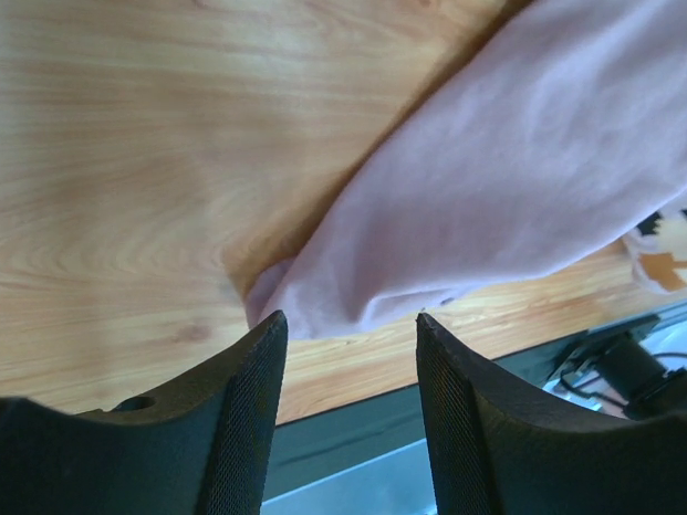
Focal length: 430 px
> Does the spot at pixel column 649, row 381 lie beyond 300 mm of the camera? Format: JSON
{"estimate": true}
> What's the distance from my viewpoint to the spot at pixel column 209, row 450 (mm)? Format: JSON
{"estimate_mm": 70}
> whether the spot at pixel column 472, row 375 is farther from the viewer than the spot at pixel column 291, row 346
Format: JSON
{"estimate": false}
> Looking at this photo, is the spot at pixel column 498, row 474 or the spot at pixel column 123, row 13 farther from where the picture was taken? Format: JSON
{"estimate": "spot at pixel column 123, row 13"}
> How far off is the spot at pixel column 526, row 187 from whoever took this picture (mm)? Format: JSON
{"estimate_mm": 185}
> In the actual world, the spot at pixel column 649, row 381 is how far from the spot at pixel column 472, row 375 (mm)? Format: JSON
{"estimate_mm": 516}
